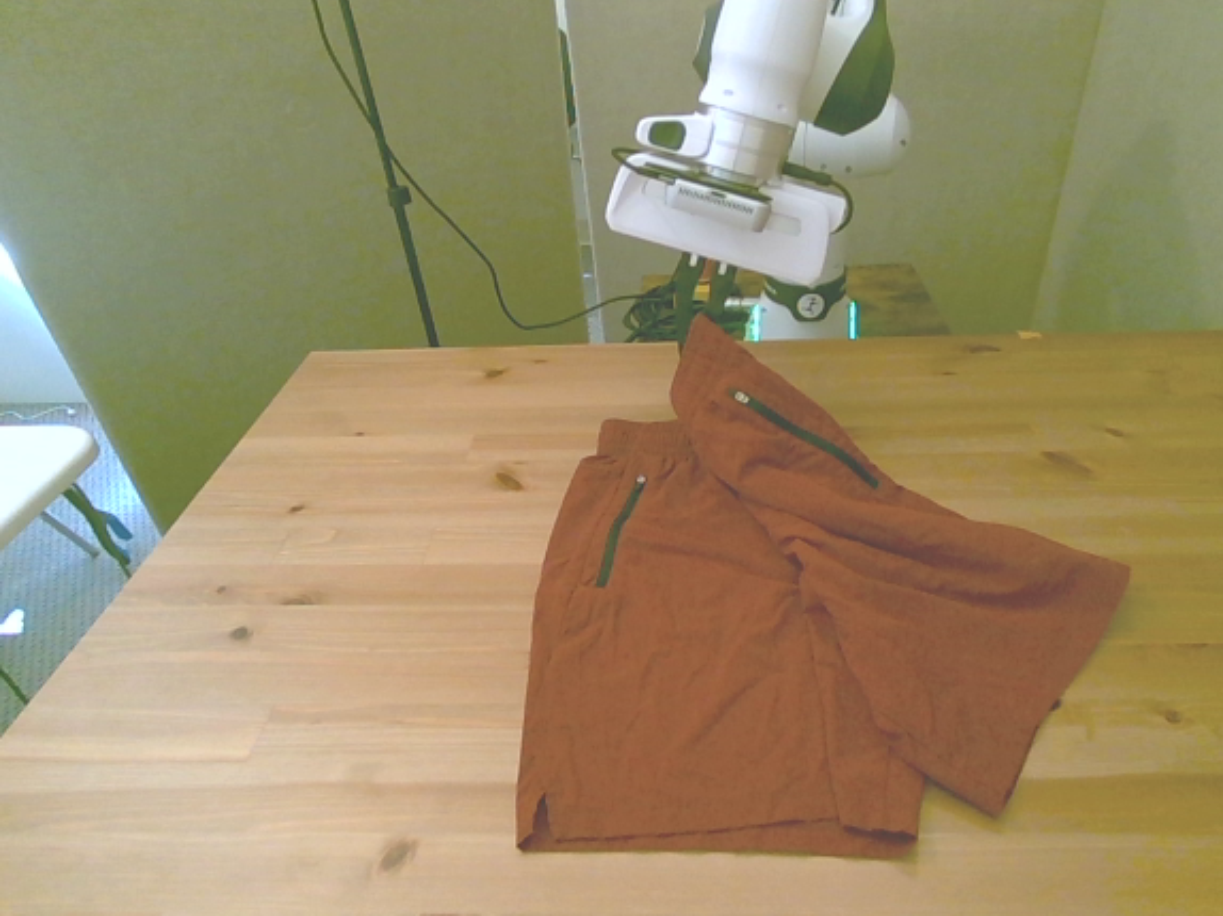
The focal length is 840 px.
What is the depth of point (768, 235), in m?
0.735
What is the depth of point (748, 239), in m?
0.739
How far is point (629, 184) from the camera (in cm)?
74.2
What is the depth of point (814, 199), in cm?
71.8
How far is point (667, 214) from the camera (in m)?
0.746
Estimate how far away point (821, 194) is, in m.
0.728
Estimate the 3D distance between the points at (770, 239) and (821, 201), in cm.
5.4
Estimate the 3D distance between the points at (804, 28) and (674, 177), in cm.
16.0
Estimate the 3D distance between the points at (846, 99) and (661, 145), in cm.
18.0
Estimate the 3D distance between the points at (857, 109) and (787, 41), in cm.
12.5
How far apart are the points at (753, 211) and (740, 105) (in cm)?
9.3
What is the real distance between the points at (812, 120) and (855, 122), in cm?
4.0
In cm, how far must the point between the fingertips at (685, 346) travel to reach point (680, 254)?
9.0
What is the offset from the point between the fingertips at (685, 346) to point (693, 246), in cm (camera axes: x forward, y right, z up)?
-5.1, 0.7, 8.6
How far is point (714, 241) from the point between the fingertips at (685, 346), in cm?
10.9
